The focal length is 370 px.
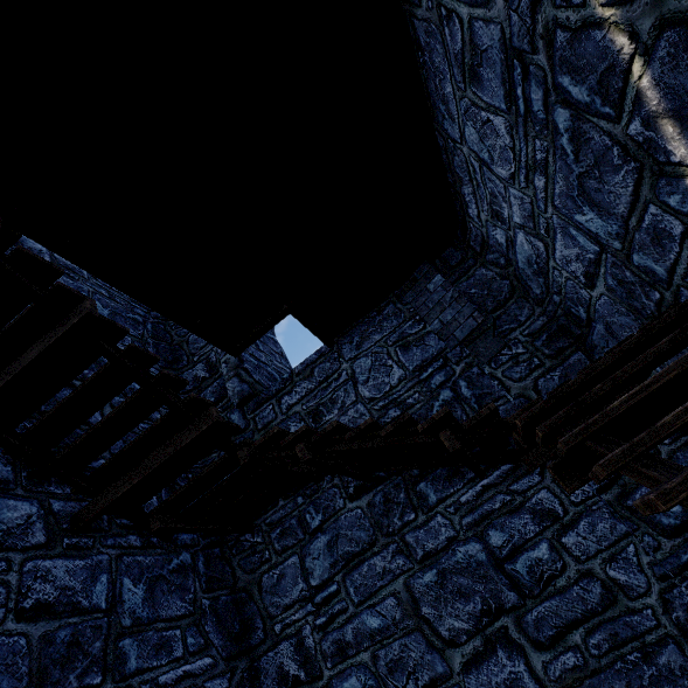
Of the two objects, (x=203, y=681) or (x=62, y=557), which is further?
(x=203, y=681)

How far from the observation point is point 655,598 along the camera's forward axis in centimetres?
344

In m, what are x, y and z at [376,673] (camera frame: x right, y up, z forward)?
(0.38, -3.79, 4.18)

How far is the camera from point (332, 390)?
610 cm

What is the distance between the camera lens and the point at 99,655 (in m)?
3.57

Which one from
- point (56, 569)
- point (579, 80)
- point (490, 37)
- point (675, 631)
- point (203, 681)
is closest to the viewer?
point (579, 80)

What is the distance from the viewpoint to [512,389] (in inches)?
191

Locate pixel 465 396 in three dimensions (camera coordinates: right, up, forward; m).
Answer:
(1.68, -0.74, 5.09)

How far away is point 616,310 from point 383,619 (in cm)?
436

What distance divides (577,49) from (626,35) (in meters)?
0.35

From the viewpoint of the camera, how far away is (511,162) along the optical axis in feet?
12.1

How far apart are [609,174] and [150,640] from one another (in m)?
6.14

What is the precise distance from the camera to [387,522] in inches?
190

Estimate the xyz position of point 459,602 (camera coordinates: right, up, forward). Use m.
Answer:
(1.32, -2.93, 4.12)

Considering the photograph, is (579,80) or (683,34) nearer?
(683,34)

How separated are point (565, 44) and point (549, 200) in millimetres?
1400

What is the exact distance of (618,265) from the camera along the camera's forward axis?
3.25 meters

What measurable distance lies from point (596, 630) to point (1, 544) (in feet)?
18.9

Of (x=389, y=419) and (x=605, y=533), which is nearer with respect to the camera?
(x=605, y=533)

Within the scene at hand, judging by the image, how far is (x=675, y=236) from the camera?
2.53 metres

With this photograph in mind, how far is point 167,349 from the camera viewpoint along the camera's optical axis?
26.7 feet

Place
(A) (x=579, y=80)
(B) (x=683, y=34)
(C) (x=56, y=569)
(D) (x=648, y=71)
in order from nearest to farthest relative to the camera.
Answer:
(B) (x=683, y=34) < (D) (x=648, y=71) < (A) (x=579, y=80) < (C) (x=56, y=569)

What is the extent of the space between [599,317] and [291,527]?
4.86m
